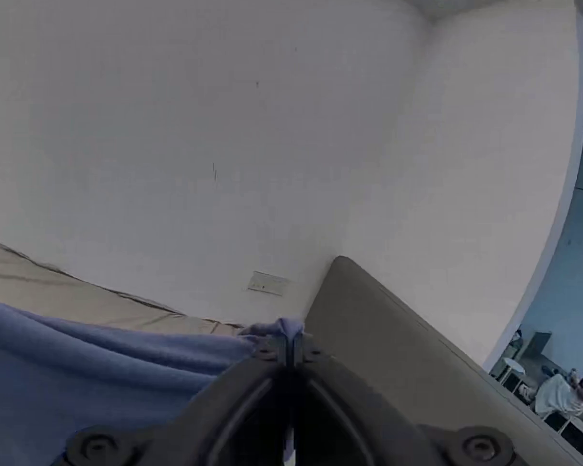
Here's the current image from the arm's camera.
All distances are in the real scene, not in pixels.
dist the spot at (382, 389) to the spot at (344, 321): 346 millimetres
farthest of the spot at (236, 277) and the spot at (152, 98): the spot at (236, 277)
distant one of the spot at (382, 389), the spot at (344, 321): the spot at (344, 321)
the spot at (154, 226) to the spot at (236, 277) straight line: 409 millimetres
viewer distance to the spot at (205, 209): 1045 millimetres
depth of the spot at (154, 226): 1004 millimetres
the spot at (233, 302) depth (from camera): 1196 millimetres
